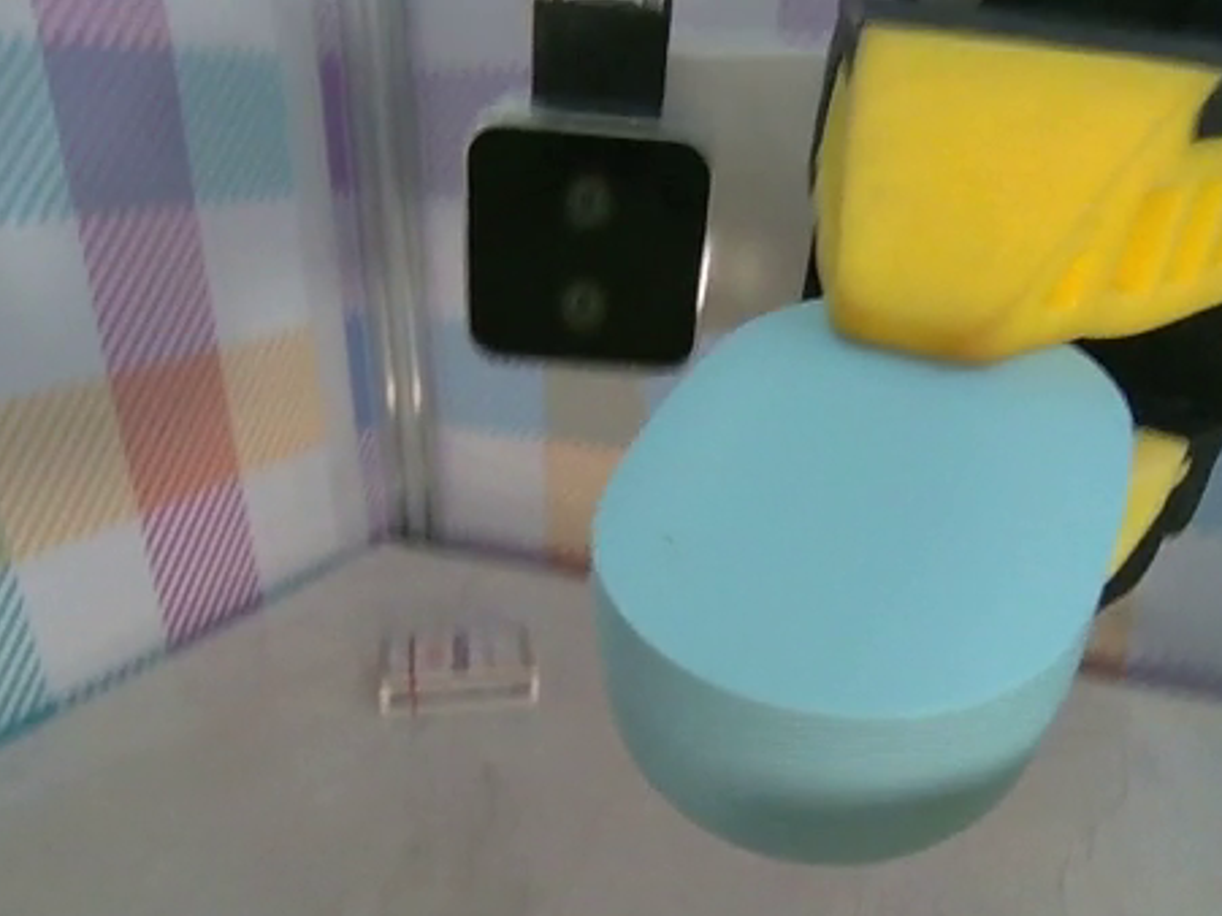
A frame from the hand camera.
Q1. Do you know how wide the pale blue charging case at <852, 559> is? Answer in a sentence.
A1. I'd estimate 0.036 metres.

